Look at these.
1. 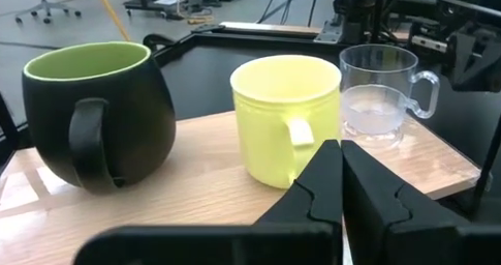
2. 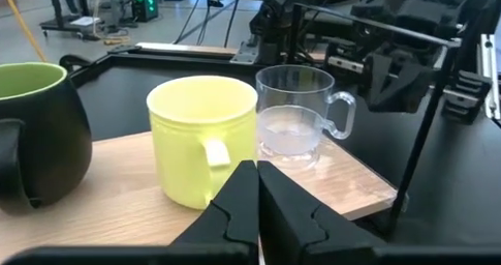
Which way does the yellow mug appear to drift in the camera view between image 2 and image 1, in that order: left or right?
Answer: right
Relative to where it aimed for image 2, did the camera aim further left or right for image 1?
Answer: left
